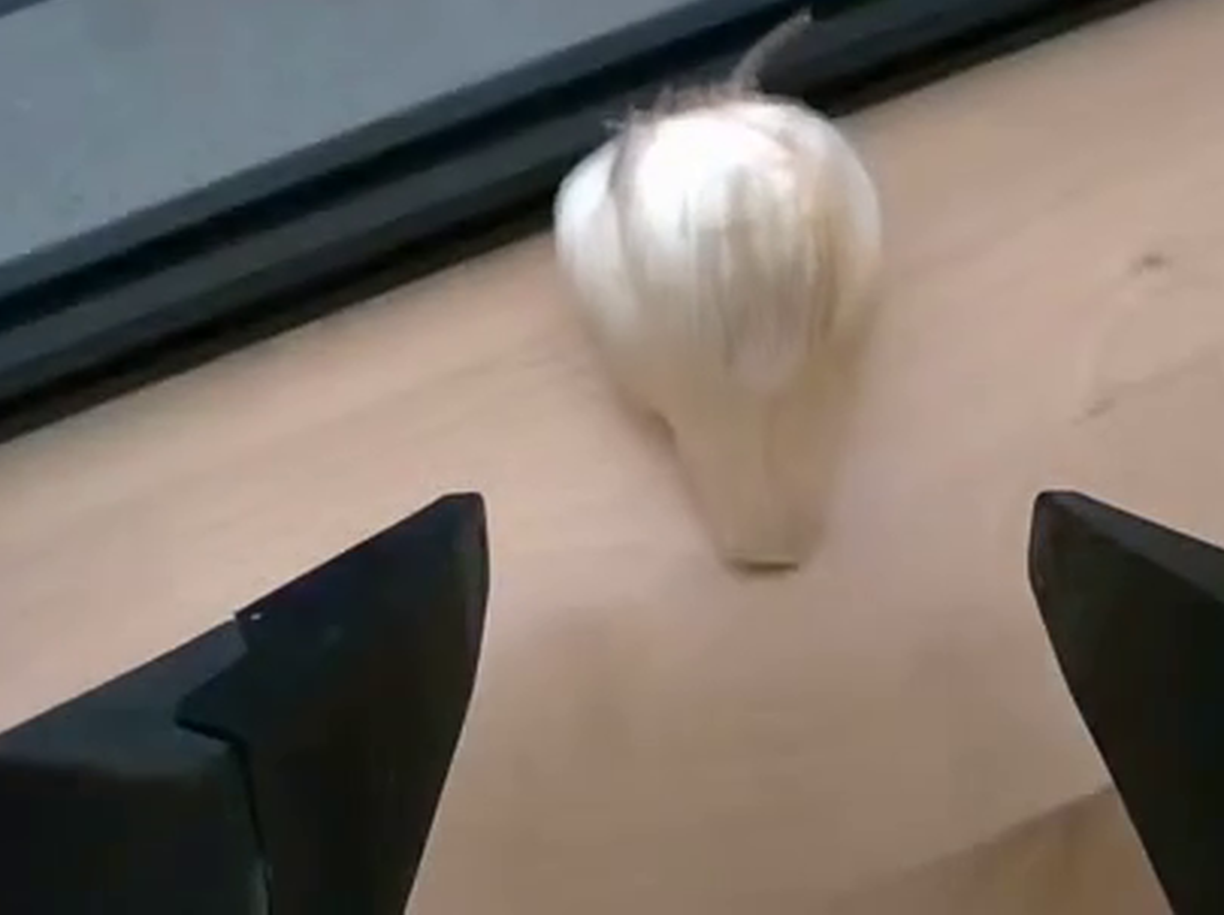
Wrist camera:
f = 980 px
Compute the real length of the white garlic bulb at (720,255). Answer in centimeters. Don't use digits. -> six centimetres
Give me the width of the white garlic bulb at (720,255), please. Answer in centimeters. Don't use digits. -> four centimetres
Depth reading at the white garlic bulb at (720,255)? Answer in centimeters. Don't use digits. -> twelve centimetres
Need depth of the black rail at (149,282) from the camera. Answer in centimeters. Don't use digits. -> fifteen centimetres
